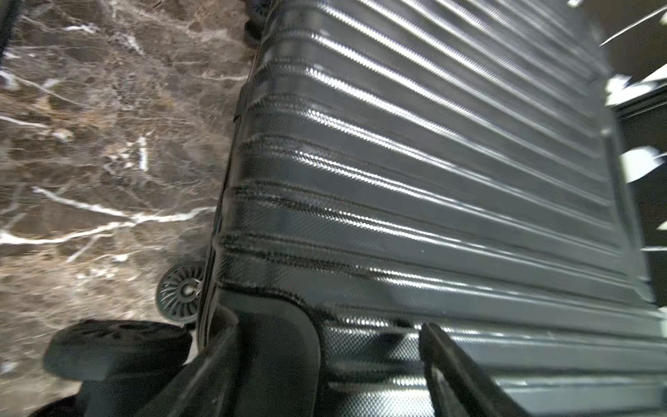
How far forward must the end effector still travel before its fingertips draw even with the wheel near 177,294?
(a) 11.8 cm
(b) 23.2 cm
a
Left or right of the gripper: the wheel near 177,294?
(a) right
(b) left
b
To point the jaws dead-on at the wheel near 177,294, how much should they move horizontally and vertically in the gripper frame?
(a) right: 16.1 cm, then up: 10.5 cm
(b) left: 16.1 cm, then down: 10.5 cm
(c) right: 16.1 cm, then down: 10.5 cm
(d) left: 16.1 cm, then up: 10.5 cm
b
